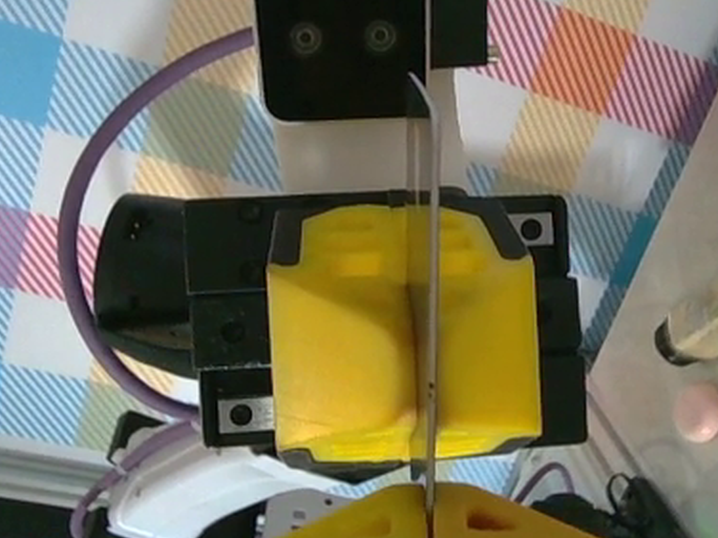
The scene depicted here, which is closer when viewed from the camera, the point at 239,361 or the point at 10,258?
the point at 239,361

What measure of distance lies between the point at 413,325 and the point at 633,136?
73.5 cm

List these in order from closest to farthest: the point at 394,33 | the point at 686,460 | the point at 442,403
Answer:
the point at 442,403, the point at 394,33, the point at 686,460

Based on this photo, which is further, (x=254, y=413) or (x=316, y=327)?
(x=254, y=413)

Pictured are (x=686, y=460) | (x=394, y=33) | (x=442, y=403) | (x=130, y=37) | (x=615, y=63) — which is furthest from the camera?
(x=615, y=63)

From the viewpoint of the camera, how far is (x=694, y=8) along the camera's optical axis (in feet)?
2.40

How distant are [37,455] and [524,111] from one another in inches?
25.73

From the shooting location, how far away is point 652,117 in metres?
0.77

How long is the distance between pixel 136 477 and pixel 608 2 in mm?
606

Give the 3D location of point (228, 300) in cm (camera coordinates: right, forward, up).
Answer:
(-3.2, 19.1, -0.8)

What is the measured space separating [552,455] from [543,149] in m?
0.35

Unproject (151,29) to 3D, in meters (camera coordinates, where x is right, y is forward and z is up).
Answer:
(-0.190, 0.700, 0.222)

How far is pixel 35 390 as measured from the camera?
83.7 centimetres

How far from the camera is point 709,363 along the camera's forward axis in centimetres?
62.0

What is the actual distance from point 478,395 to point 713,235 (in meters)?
0.62

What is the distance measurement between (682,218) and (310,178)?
605 mm

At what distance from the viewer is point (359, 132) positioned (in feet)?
0.63

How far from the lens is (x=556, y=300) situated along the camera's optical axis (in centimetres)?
19.3

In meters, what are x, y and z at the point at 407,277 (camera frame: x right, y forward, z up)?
(0.009, 0.129, -0.001)

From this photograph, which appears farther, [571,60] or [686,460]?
[571,60]

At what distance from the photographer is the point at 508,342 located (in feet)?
0.39

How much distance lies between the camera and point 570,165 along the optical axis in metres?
0.79

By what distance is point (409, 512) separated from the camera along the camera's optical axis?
0.08 m
